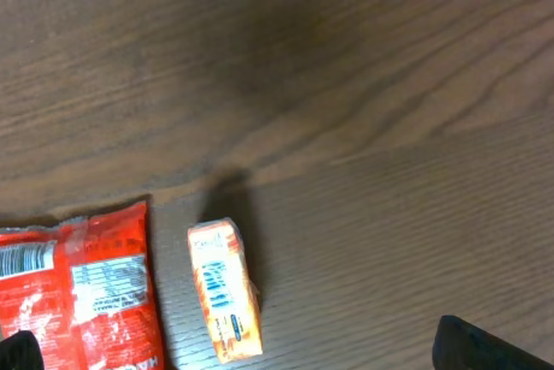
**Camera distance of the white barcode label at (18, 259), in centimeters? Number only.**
23.5

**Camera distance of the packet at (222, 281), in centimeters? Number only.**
20.8

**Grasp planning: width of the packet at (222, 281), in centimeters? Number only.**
2.9

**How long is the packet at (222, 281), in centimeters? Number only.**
7.7

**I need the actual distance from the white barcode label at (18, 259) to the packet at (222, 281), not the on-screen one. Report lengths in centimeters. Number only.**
12.7

